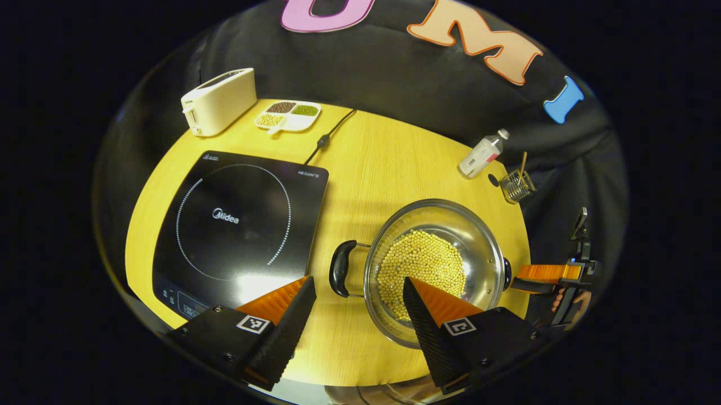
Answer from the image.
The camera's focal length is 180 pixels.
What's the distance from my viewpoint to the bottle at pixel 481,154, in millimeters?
352mm.

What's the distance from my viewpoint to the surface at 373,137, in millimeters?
425mm.

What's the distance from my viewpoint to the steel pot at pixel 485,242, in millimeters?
258mm.

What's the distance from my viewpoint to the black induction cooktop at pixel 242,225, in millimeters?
204mm.

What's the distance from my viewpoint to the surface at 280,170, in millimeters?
258mm.

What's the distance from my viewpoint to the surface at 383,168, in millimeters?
376mm.

